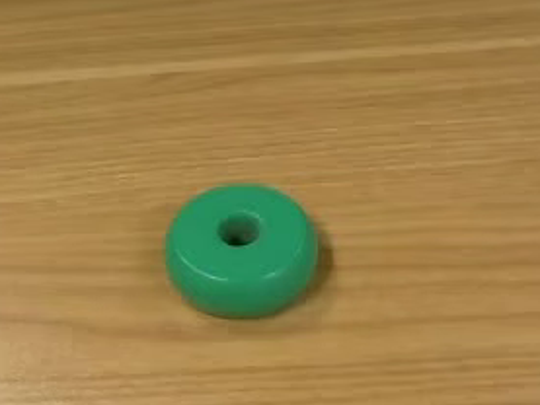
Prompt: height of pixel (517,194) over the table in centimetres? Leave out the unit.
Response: 0.0

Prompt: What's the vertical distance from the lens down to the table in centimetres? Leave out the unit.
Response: 22.7

